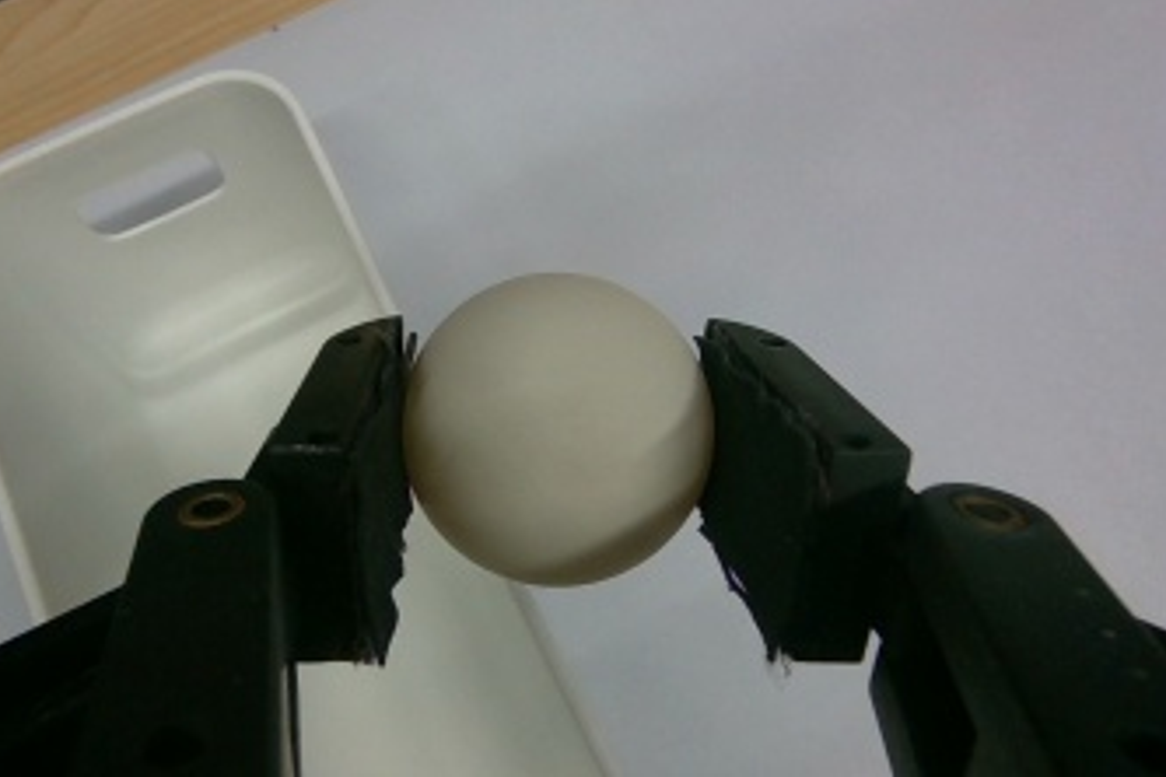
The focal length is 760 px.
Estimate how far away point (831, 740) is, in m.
0.225
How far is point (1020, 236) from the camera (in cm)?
26.8
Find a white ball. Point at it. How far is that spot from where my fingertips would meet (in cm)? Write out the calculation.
Where the fingertips would meet: at (548, 407), depth ≈ 11.4 cm
White ball: at (505, 435), depth ≈ 8.9 cm
Forward = object depth - fingertip depth = 8.9 - 11.4 = -2.5 cm
Right of the fingertips ≈ -0.7 cm
Down from the fingertips ≈ 0.2 cm
Straight-line distance = √(forward² + right² + down²) = √((-2.5)² + (-0.7)² + 0.2²) = 2.6 cm
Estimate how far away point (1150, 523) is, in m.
0.238
